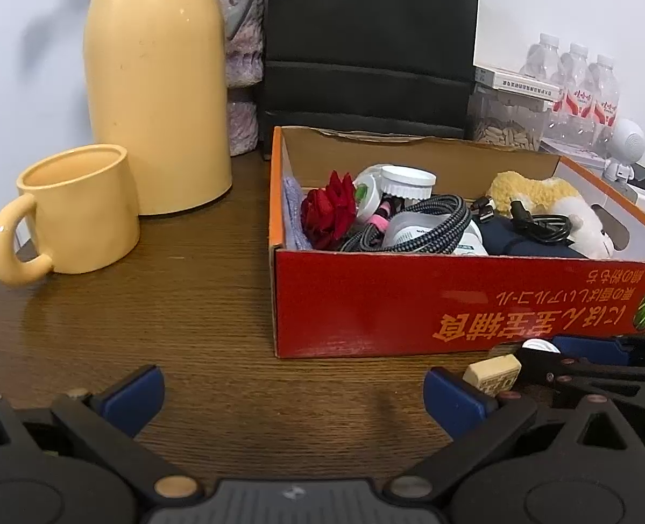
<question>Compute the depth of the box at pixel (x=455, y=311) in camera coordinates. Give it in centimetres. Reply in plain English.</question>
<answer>Close to 20.3 cm.</answer>
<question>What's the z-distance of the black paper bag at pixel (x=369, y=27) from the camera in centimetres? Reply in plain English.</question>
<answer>Roughly 41.8 cm.</answer>
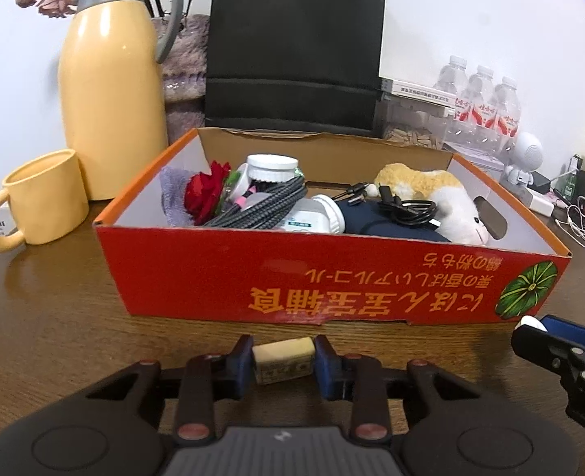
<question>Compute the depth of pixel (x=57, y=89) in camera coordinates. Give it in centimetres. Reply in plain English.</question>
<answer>Close to 48.3 cm.</answer>
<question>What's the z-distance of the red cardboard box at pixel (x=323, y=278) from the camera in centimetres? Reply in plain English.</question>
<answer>Roughly 16.0 cm.</answer>
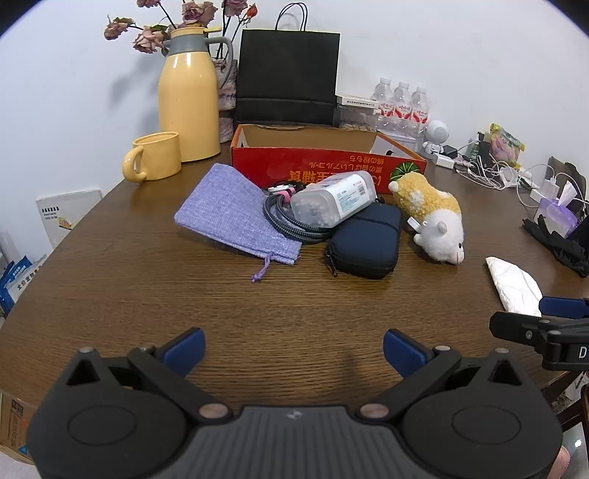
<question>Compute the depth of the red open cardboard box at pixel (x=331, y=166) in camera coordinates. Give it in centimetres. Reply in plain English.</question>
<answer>Close to 40.4 cm.</answer>
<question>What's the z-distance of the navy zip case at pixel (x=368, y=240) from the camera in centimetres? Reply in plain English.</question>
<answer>Roughly 27.3 cm.</answer>
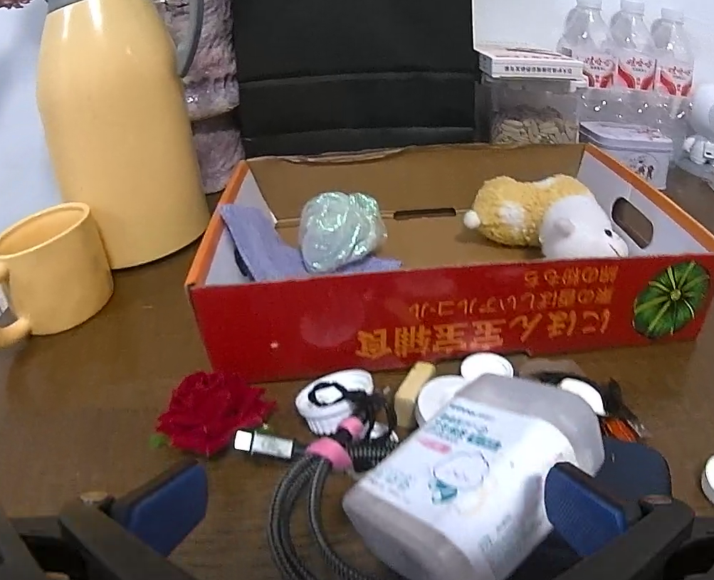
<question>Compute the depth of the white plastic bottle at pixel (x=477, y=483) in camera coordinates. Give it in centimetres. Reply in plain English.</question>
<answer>Close to 16.0 cm.</answer>
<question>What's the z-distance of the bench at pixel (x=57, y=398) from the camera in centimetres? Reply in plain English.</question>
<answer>Roughly 31.5 cm.</answer>
